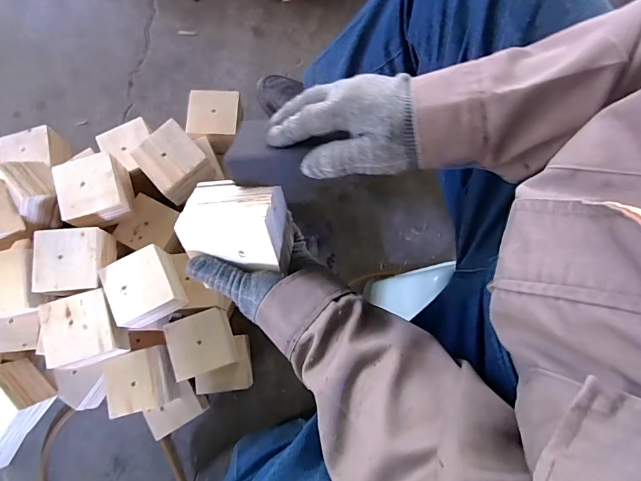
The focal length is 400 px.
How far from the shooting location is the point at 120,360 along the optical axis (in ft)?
2.037

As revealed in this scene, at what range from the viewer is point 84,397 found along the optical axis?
0.686 m

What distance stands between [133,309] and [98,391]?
0.886 feet

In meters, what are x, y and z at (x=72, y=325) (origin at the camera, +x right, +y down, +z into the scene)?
(-0.361, 0.124, 0.554)

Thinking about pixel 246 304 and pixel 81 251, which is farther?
pixel 81 251

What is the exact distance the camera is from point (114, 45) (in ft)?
2.937

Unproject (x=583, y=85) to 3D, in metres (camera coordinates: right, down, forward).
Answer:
(0.182, -0.109, 0.299)

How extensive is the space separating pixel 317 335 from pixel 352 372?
4.2 cm

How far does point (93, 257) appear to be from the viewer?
1.882 ft

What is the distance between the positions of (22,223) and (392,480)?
0.628 m

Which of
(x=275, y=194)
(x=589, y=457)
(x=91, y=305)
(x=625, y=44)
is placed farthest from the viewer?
(x=91, y=305)

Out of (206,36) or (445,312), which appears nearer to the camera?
(445,312)

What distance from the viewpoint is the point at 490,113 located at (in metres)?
0.310

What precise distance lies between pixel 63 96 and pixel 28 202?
405mm

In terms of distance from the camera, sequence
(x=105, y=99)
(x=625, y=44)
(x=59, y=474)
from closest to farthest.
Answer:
(x=625, y=44), (x=59, y=474), (x=105, y=99)

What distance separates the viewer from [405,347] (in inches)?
13.17

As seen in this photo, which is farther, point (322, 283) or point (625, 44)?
point (322, 283)

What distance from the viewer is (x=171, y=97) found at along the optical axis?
2.908 ft

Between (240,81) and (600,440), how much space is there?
91.1cm

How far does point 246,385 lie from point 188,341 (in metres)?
0.142

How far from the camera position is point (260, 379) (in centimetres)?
72.9

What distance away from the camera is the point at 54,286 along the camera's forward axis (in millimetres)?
560

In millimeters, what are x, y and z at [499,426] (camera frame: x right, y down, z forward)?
(123, 130, 293)
